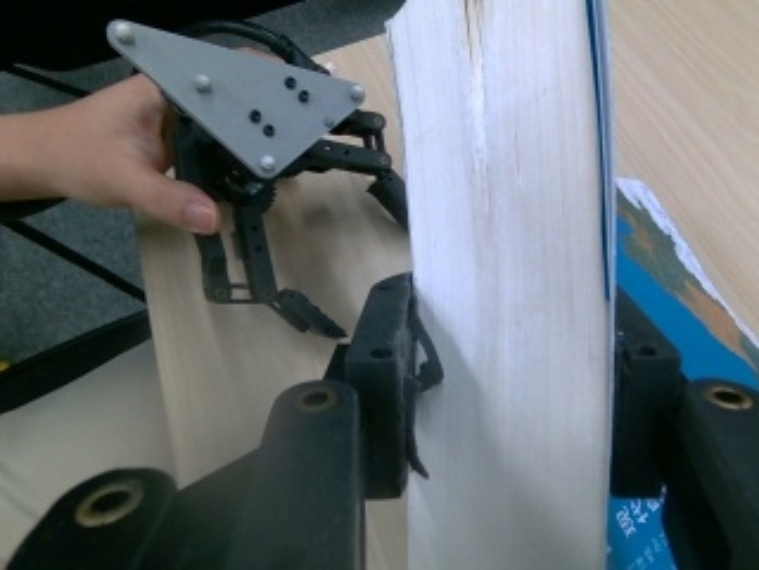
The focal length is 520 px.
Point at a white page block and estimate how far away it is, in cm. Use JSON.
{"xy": [501, 298], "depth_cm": 8.8}
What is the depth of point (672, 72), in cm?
37.9
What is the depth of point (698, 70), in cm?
38.0
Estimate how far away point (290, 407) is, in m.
0.068
